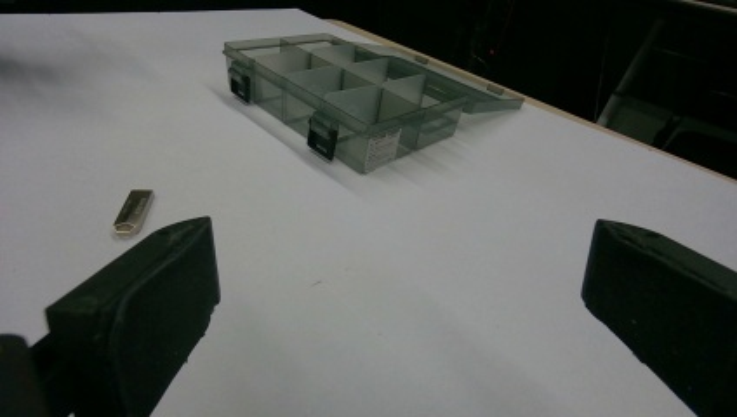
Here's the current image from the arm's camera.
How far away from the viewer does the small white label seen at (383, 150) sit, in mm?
Roughly 281 millimeters from the viewpoint.
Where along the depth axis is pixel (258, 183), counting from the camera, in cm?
Somewhere near 25.7 centimeters.
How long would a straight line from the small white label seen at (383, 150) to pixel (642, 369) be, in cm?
About 19.9 centimeters, straight-line.
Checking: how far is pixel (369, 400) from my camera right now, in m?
Around 0.154 meters.
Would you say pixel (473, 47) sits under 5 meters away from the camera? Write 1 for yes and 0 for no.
1
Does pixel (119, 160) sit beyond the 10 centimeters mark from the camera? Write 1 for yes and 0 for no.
1
